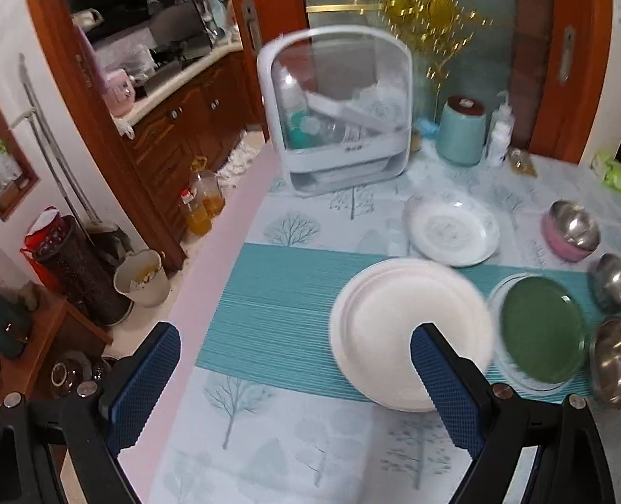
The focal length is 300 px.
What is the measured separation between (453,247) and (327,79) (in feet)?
1.175

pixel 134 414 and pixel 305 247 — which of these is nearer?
pixel 134 414

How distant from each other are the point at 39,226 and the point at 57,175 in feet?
0.865

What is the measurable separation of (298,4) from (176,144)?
114.4cm

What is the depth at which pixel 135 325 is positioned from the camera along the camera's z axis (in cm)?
130.8

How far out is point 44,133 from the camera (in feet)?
2.604

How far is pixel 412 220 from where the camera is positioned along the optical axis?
1.688 feet

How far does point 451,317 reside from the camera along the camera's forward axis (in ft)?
1.281

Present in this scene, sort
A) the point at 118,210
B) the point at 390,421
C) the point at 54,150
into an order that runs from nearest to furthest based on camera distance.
the point at 390,421 < the point at 54,150 < the point at 118,210

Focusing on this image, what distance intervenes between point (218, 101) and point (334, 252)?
1733 millimetres

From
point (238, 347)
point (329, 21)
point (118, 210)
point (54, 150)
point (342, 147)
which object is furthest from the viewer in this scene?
point (118, 210)

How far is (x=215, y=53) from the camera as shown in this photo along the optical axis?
64.74 inches

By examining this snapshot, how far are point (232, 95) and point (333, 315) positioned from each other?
6.738 feet

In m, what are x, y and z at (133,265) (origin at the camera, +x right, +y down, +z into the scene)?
(-0.886, 0.071, 1.332)

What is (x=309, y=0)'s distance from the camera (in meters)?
0.503

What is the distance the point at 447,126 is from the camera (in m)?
0.571

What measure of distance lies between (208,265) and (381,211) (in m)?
0.324

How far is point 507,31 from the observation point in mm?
450

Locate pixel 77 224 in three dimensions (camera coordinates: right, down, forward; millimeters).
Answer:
(-1000, -112, 1019)

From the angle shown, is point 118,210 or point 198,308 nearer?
point 198,308

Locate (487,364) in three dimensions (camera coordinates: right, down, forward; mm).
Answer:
(232, 147, 327)

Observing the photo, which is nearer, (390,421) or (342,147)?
(390,421)

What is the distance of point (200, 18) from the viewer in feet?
4.999
